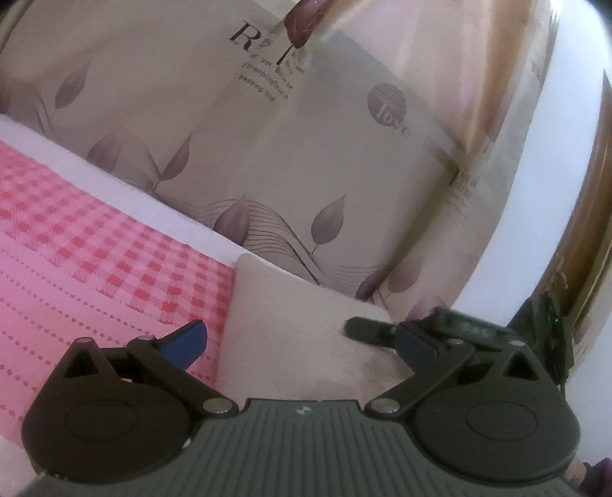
[request] Give the depth of pixel column 501, row 405 relative to the camera. Report lengths in inches. Roughly is fine. Digits only.
[reply] 2
[request] Does this frame include the round striped emblem? True or false?
[reply] True.
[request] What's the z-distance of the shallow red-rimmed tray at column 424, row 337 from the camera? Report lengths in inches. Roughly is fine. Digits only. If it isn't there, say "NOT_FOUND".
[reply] NOT_FOUND
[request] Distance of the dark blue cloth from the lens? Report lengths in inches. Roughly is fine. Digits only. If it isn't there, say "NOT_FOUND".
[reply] NOT_FOUND
[request] distance camera pixel column 400, row 130
Report lengths in inches. Roughly is fine. Digits only.
[reply] 18
